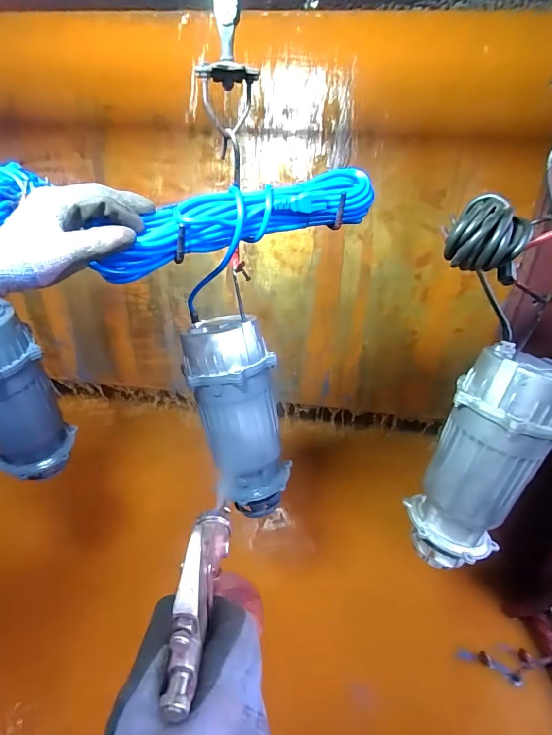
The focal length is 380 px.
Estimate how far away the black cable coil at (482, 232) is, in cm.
38.4
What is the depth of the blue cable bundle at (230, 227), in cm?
46.0
